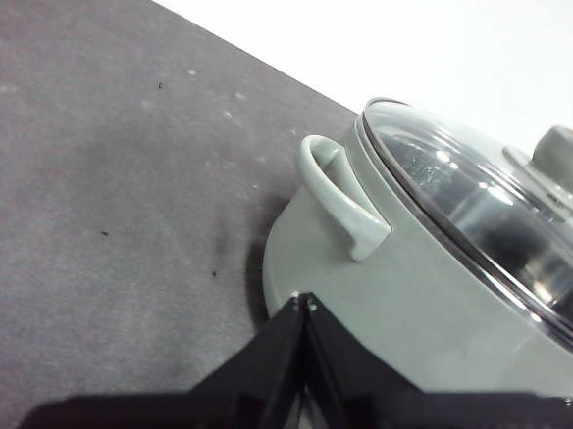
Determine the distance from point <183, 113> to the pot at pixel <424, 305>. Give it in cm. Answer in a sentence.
The distance from point <183, 113> to the pot at pixel <424, 305> is 33.5 centimeters.
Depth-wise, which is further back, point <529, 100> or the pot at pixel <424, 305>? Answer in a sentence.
Between point <529, 100> and the pot at pixel <424, 305>, the object deeper in the scene is point <529, 100>.
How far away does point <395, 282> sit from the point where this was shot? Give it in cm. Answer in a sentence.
The image puts point <395, 282> at a depth of 20.2 centimeters.
